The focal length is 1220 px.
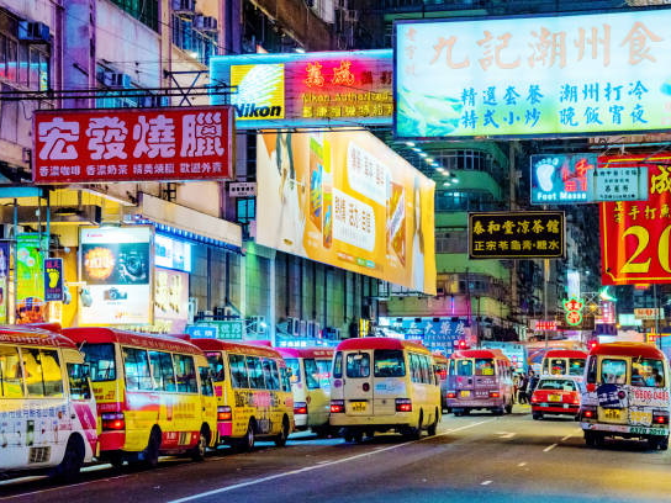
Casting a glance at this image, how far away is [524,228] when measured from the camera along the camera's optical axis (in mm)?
44276

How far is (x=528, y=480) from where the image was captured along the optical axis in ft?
66.4

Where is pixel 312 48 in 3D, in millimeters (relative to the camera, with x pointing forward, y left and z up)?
(62734, 1172, 10427)

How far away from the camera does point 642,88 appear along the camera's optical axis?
22.7m

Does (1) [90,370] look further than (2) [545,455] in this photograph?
No

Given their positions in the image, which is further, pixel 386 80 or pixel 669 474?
pixel 386 80

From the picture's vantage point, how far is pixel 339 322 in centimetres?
6900

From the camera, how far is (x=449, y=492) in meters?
17.9

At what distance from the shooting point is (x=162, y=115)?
24.8 m

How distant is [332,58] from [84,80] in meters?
9.41

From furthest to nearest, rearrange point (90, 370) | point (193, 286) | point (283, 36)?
point (283, 36) → point (193, 286) → point (90, 370)

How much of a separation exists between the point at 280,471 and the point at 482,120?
7.58 metres

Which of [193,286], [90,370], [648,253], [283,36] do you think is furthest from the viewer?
[283,36]

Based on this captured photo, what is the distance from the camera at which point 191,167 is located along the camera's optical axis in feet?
81.2

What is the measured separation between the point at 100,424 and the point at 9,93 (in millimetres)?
9014

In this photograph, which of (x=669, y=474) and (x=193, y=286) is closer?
(x=669, y=474)

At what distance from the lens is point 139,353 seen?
76.8 ft

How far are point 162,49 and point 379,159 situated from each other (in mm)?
22088

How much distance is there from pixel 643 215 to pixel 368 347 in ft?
26.2

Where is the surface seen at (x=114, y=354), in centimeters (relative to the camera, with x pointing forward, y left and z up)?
(2243, 406, -189)

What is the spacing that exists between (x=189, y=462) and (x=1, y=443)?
26.5ft

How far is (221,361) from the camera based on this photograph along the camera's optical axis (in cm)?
2856

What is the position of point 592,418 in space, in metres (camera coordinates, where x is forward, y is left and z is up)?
(30.33, -6.40, -4.16)
